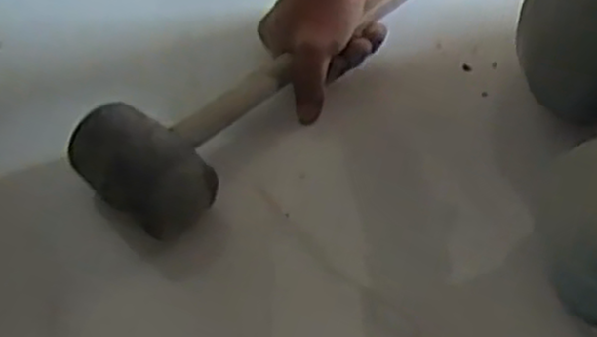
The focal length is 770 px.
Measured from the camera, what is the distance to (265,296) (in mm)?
507

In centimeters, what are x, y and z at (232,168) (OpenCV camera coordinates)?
(-4.4, 0.0, 54.3)

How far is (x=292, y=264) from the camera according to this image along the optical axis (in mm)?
516

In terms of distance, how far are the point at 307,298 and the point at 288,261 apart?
0.096 feet

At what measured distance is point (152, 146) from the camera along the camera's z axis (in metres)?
0.482

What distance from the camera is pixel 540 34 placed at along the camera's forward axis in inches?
19.94

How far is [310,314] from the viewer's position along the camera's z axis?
498mm

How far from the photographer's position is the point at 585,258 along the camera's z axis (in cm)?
42.4

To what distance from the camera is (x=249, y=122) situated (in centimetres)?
54.9

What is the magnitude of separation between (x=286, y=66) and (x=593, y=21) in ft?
0.711

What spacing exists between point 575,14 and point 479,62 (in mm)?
125

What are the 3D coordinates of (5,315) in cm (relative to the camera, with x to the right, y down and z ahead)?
(-20.3, 10.3, 56.5)

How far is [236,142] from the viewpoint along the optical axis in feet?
1.784

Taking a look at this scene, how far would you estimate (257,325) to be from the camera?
0.493 m

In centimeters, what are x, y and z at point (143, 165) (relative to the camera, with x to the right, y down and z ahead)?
(-9.1, -0.1, 47.7)
